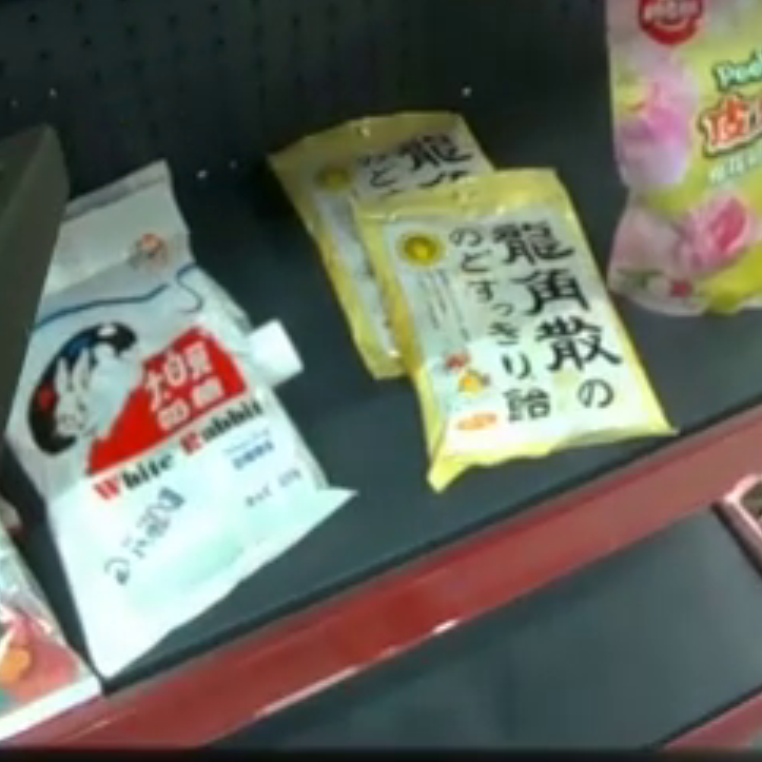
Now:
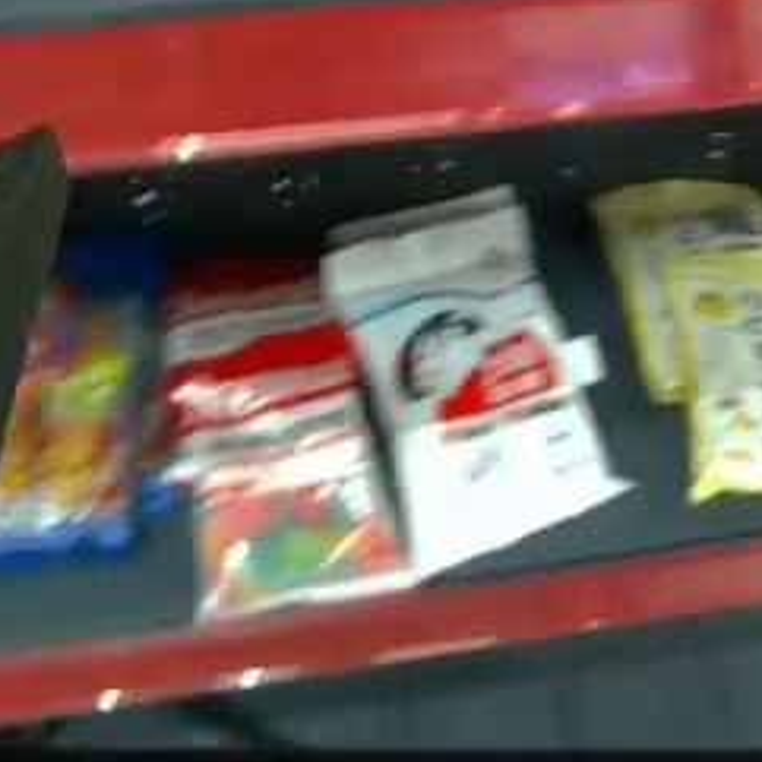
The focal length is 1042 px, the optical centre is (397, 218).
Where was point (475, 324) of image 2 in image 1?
[129, 336]
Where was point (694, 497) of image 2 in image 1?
[435, 485]
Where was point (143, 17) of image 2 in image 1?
out of view
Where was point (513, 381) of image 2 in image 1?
[185, 397]
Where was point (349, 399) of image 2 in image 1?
out of view
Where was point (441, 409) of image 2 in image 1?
[95, 454]
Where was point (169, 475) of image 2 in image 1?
out of view
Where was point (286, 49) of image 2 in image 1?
out of view
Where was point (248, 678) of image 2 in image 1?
out of view
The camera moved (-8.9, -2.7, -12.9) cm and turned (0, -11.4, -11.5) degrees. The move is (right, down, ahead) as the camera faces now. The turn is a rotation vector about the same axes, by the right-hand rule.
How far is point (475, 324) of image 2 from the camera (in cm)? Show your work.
In image 1: (129, 336)
Lens distortion: small
With the camera's turn undone = (129, 336) rotated by (0, 11.4, 11.5) degrees = (323, 299)
Disparity in x = 323 − 475 = -152 px
Pixels from centre = 323 − 397 = -74 px
Depth = (focal length × move right − pixels from centre × move ahead) ÷ disparity = (1042 × (-8.9) − (-74) × (-12.9)) ÷ (-152) = (-9273.8 − 954.6) ÷ (-152) = -10228.4 ÷ (-152) = 67.3 cm
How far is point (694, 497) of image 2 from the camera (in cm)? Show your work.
In image 1: (435, 485)
Lens distortion: small
With the camera's turn undone = (435, 485) rotated by (0, 11.4, 11.5) degrees = (589, 514)
Disparity in x = 589 − 694 = -105 px
Pixels from centre = 589 − 397 = 192 px
Depth = (focal length × move right − pixels from centre × move ahead) ÷ disparity = (1042 × (-8.9) − 192 × (-12.9)) ÷ (-105) = (-9273.8 − (-2476.8)) ÷ (-105) = -6797 ÷ (-105) = 64.7 cm
